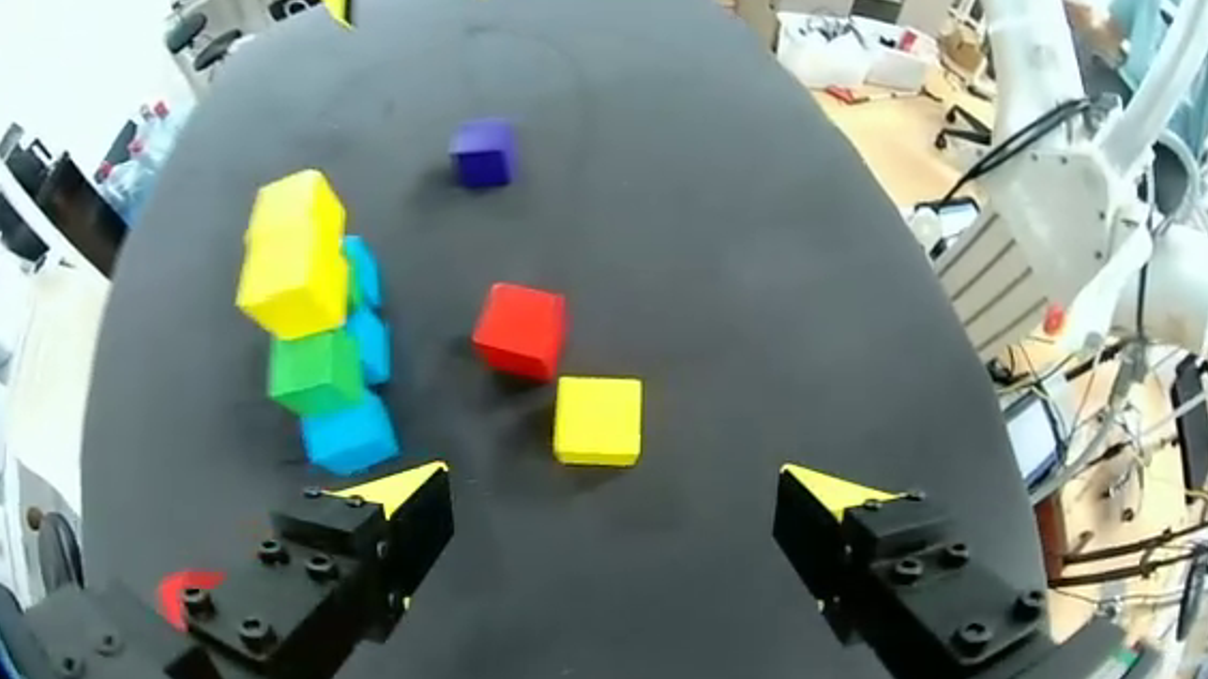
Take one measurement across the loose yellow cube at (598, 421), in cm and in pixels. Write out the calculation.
True size: about 3.3 cm
Endpoints: (553, 420), (641, 423)
Apparent size = sqrt((641 - 553)^2 + (423 - 420)^2) = 88 px
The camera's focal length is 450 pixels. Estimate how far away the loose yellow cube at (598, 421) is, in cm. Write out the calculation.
Depth = focal length * true size / apparent size = 450 * 3.3 / 88 = 16.9 cm
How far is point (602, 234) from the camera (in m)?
0.246
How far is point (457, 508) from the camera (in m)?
0.175
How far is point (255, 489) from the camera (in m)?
0.169
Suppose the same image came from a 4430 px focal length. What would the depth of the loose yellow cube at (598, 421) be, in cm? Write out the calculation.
Depth = focal length * true size / apparent size = 4430 * 3.3 / 88 = 166.1 cm
